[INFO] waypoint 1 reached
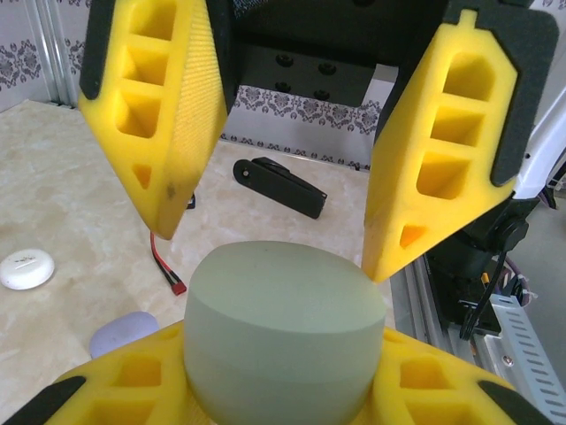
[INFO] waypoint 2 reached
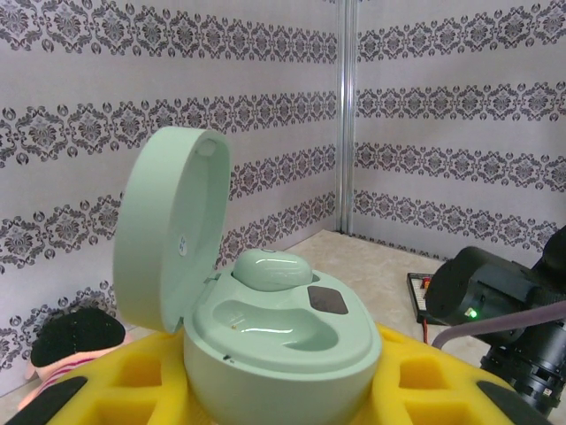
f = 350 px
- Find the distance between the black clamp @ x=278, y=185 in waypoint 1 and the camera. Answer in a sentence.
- The range from the camera to the black clamp @ x=278, y=185 in waypoint 1 is 21.0 inches.
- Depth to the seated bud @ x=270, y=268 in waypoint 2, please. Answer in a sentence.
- The estimated depth of the seated bud @ x=270, y=268 in waypoint 2 from the camera is 3.5 inches.
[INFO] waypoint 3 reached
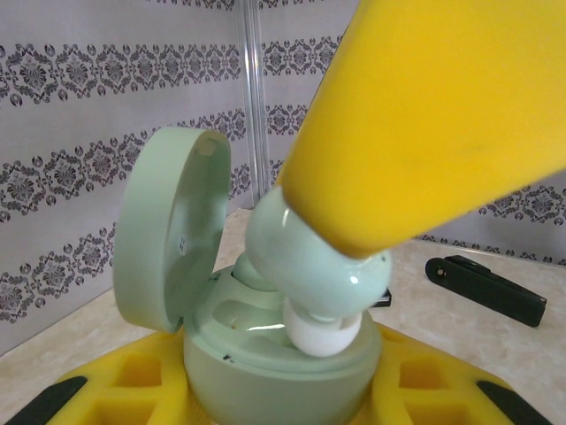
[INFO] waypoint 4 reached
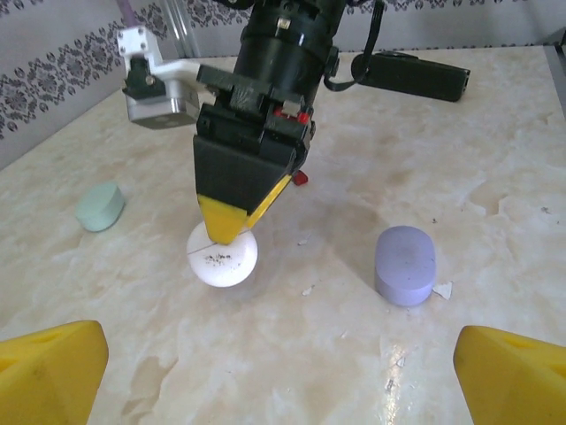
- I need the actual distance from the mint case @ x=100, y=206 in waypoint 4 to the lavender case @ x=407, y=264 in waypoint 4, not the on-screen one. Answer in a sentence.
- The segment joining the mint case @ x=100, y=206 in waypoint 4 and the lavender case @ x=407, y=264 in waypoint 4 has a length of 11.8 inches.
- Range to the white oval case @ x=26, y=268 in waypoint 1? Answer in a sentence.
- The white oval case @ x=26, y=268 in waypoint 1 lies at roughly 13.9 inches from the camera.
